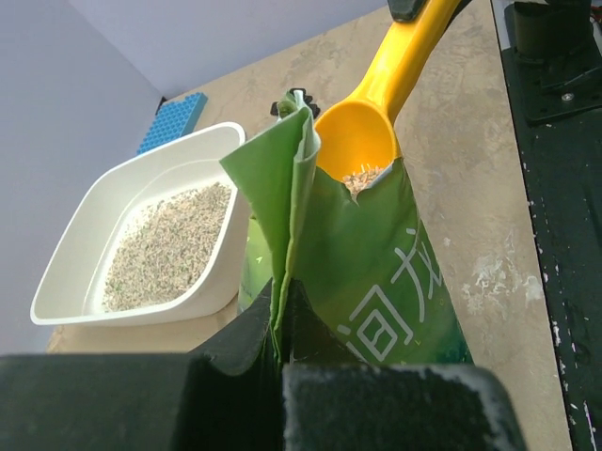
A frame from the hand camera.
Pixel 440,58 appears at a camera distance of 0.48 m.
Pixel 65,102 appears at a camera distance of 0.71 m.
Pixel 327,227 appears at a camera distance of 0.16 m.
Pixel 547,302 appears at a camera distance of 0.28 m.
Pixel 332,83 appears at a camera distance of 0.57 m.
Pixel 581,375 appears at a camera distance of 0.25 m.
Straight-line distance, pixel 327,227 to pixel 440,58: 0.42 m.
